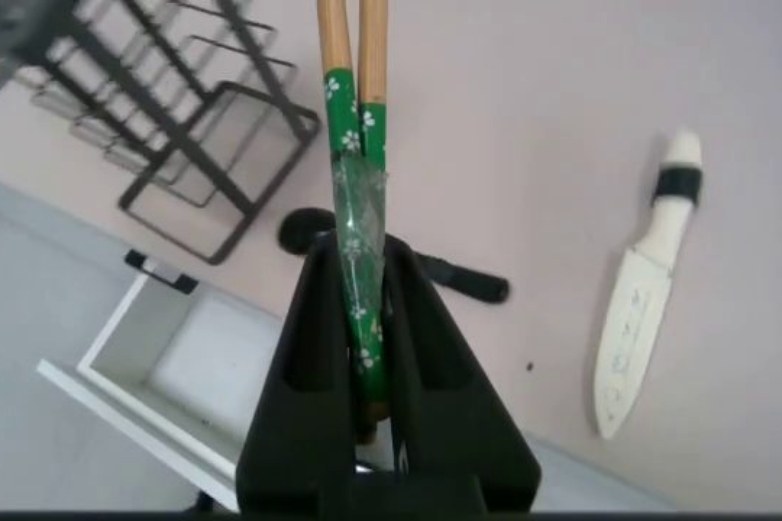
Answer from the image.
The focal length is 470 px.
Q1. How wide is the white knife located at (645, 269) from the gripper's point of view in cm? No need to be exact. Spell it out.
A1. Three centimetres

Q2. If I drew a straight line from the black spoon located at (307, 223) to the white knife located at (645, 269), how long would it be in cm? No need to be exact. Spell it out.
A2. Twenty centimetres

